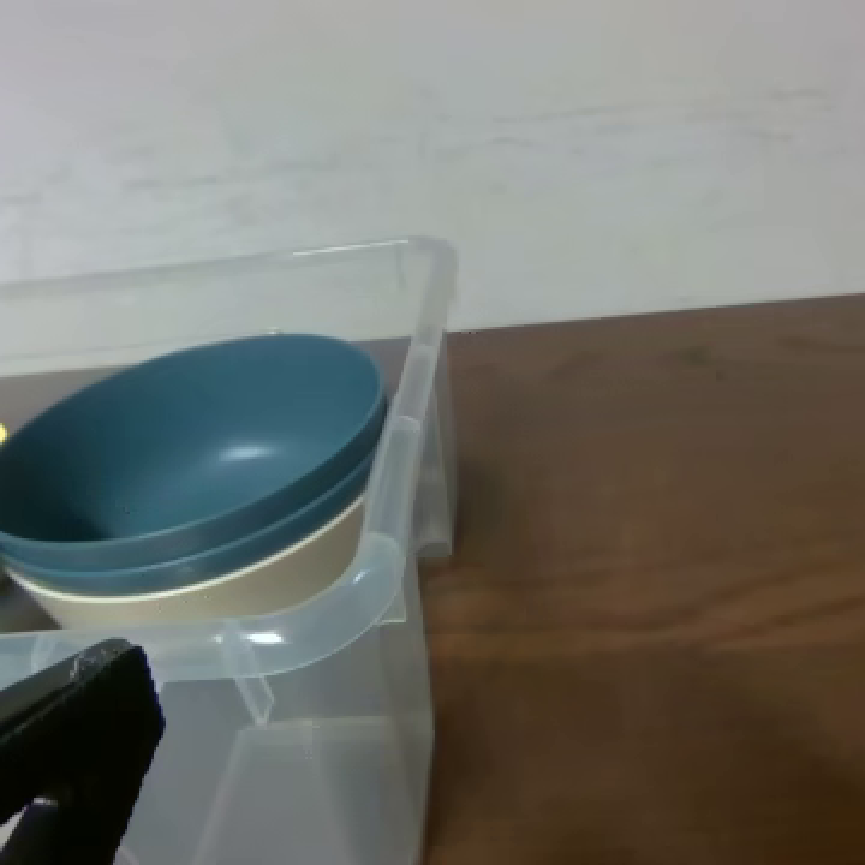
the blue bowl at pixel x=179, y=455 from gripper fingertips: 33.1 cm
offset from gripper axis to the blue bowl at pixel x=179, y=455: 16.7 cm left, then 9.9 cm down
